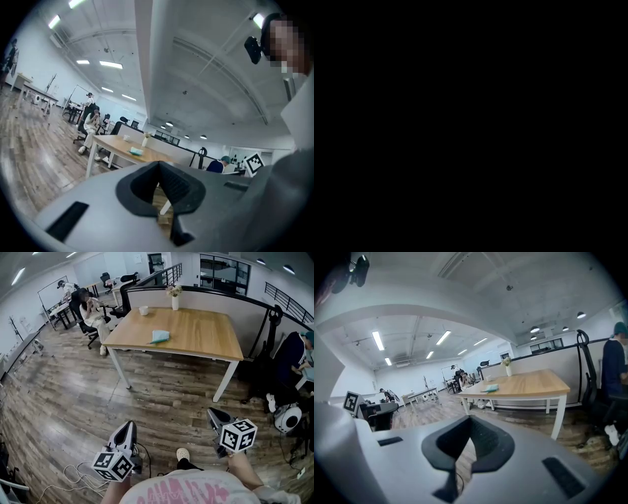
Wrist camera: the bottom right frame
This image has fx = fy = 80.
Range to the pouch at [490, 387]?
Options: 4.6 ft | 8.3 ft | 2.6 ft
Answer:
2.6 ft
How distant is the pouch at [490, 387] from point [439, 355]?
Options: 19.6 ft | 29.7 ft
Answer:
19.6 ft
Of point [415, 355] and point [439, 355], which is a longer way from the camera?
Options: point [439, 355] | point [415, 355]
Answer:
point [439, 355]
